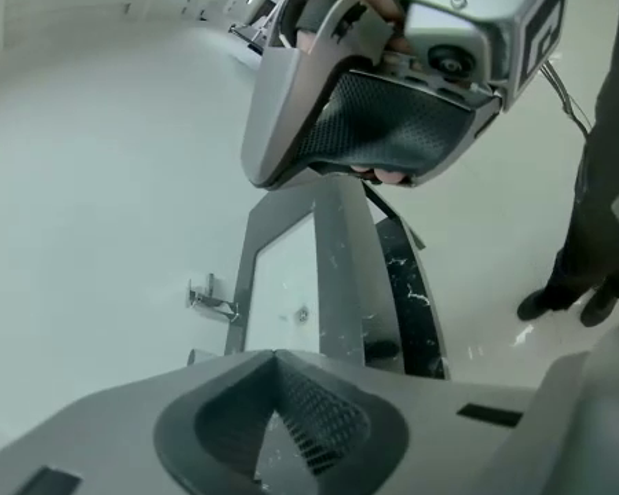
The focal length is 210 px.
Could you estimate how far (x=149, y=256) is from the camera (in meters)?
0.682

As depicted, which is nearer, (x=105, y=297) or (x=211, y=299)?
(x=105, y=297)

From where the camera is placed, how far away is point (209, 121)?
1361 mm

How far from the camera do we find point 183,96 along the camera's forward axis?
1.289 metres

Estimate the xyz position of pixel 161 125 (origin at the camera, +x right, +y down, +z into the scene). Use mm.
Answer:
(-924, -803, 1012)

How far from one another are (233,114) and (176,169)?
1.054 m

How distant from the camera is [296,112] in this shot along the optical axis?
0.093 metres

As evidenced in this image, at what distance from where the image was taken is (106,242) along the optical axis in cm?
56.7

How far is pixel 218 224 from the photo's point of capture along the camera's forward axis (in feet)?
3.290

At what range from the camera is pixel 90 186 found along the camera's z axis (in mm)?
577

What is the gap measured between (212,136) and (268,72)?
156.2cm

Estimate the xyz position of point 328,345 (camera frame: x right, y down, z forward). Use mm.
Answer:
(45, 218, 441)

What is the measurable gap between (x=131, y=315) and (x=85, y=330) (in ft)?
0.545

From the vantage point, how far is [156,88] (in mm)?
1118

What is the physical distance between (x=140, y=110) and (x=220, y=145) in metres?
0.613

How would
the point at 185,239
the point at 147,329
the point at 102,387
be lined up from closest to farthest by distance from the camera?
the point at 102,387 < the point at 147,329 < the point at 185,239

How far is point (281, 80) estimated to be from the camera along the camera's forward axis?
0.085m

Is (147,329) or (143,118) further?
(143,118)

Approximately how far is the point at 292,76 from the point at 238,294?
35.21 inches

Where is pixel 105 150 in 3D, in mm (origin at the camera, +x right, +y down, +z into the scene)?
(-1002, -502, 681)

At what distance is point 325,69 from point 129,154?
4.046 ft

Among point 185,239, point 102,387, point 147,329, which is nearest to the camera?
point 102,387
